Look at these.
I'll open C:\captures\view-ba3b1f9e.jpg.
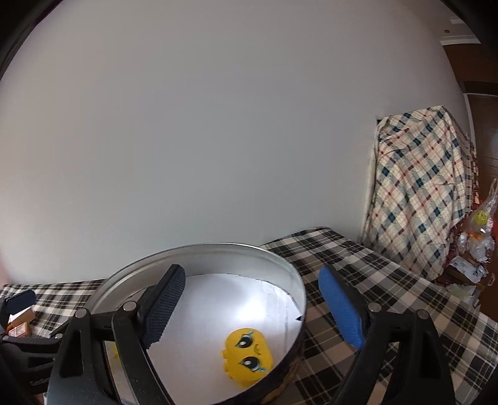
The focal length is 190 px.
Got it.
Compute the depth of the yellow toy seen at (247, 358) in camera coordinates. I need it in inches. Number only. 5
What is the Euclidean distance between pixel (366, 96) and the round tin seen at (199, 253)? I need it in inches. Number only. 24
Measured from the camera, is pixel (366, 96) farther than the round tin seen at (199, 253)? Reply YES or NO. YES.
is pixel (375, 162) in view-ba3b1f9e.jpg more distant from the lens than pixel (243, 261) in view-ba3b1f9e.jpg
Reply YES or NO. YES.
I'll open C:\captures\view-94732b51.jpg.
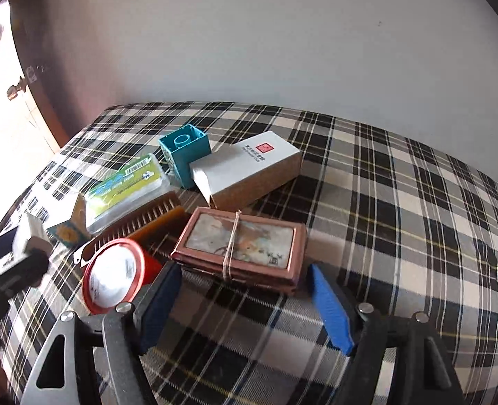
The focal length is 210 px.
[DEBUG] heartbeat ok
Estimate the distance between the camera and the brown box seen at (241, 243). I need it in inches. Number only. 5
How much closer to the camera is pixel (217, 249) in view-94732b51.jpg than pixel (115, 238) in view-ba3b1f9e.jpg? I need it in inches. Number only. 8
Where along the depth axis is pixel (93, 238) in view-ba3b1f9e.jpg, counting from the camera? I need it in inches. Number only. 12
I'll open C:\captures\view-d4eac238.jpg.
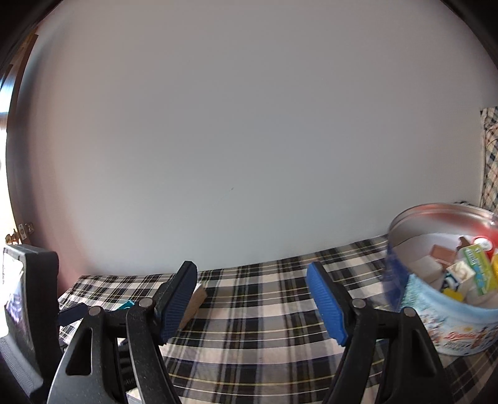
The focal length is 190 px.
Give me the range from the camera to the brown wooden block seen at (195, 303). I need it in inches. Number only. 9
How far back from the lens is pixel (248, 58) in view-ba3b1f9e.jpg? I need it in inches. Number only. 12
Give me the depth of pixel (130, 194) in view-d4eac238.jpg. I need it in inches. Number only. 13
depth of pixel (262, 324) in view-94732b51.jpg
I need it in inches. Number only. 4
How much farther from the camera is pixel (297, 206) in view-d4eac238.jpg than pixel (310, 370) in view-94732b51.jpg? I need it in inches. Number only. 9
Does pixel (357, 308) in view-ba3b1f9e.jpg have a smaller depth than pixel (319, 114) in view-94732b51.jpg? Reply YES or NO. YES.
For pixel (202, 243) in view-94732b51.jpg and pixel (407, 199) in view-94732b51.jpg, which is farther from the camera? pixel (407, 199) in view-94732b51.jpg
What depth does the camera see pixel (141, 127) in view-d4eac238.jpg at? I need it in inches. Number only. 12
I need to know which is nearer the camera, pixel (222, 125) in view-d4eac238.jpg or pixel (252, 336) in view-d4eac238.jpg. pixel (252, 336) in view-d4eac238.jpg
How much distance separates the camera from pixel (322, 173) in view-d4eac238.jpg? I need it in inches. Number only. 12
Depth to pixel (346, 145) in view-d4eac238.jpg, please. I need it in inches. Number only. 11
